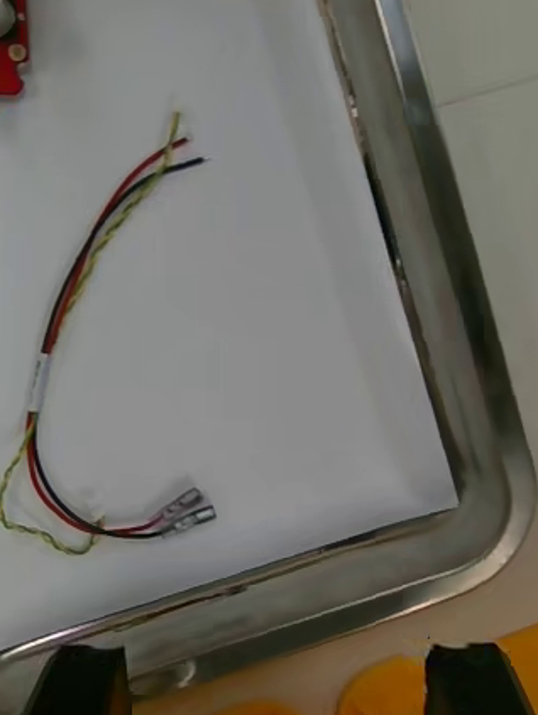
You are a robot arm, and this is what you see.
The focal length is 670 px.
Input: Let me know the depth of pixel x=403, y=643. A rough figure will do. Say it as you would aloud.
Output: twenty-nine centimetres
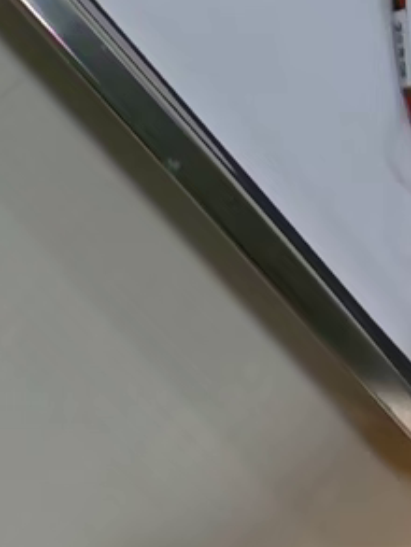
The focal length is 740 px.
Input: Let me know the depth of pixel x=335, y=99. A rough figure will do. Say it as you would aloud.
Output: twenty-six centimetres
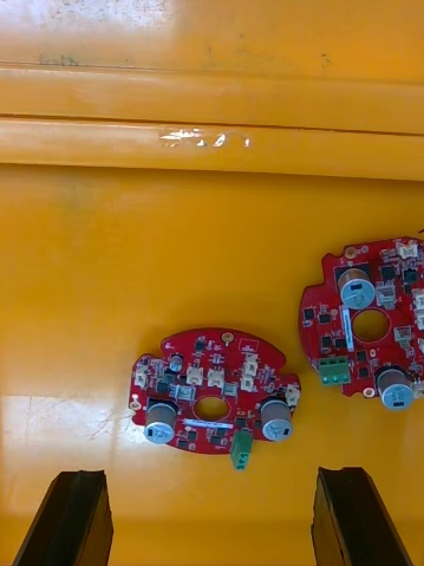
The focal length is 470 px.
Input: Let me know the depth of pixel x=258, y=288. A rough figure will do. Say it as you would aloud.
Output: twenty-four centimetres
